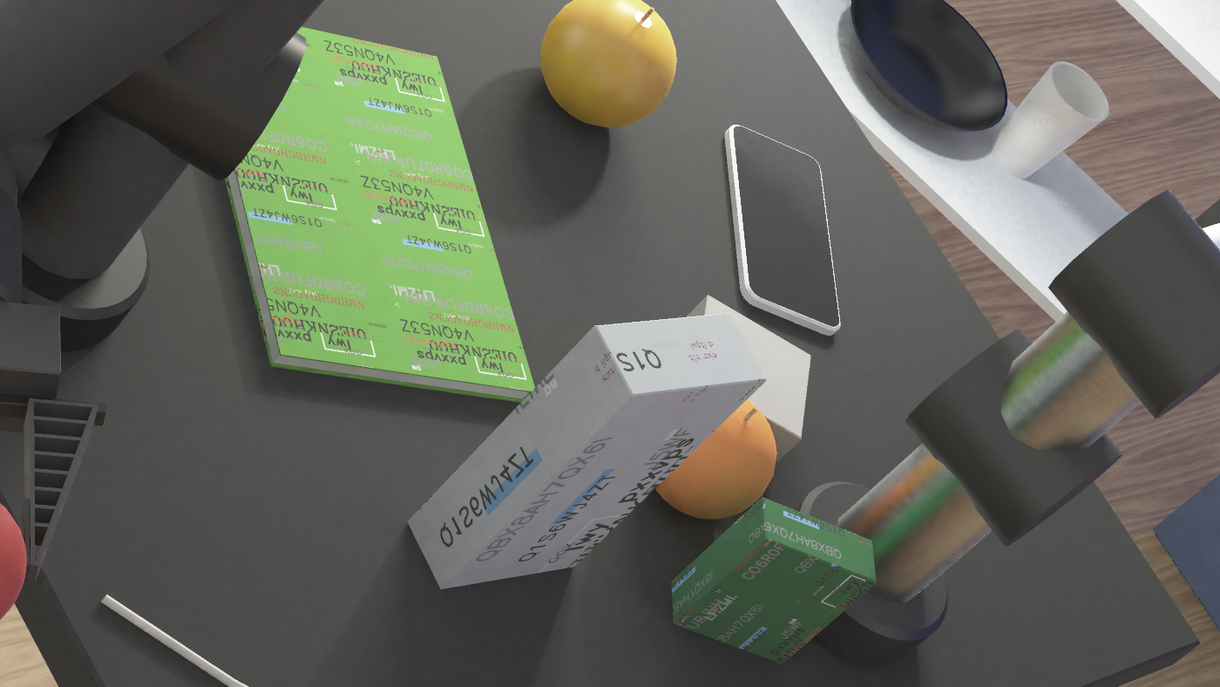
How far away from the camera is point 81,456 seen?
1.355 metres

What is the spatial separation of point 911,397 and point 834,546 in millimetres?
286

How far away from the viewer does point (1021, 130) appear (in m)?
2.782

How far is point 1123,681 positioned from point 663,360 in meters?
0.526

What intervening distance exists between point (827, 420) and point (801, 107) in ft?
0.876

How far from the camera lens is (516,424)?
1.564 m

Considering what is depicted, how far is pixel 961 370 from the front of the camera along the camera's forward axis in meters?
1.668

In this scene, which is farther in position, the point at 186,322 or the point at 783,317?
the point at 783,317

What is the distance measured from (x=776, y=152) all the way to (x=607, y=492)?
0.451 m

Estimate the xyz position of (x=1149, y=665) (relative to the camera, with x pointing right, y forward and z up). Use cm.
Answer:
(32.8, 192.9, -19.6)

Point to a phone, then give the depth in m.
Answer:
[781, 230], 1.950 m

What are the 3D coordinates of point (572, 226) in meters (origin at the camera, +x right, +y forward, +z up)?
(-0.022, 1.850, 0.068)

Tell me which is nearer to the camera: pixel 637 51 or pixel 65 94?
pixel 65 94

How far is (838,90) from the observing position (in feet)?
8.971

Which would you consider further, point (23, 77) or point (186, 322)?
point (186, 322)

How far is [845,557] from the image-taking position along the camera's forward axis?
1.672m

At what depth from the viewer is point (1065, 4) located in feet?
13.665

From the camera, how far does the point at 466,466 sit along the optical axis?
1.593 meters
